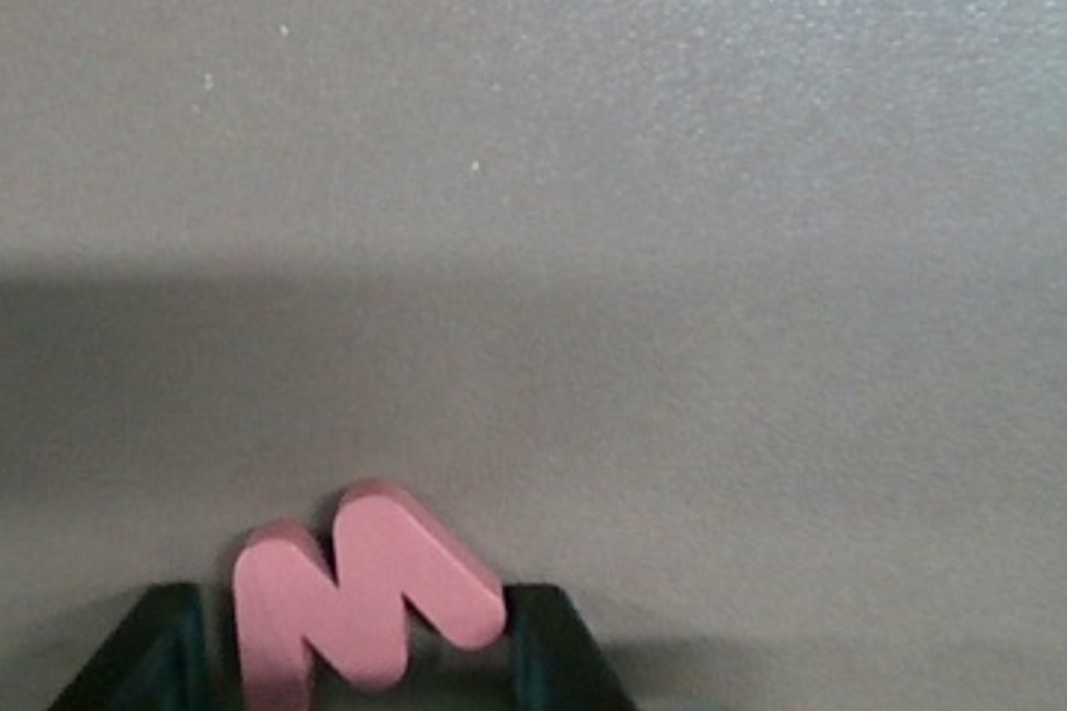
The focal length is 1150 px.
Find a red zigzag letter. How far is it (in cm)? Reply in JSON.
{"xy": [399, 560], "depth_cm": 14.8}
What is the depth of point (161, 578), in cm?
15.5
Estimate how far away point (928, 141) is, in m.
0.149
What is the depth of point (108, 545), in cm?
15.5
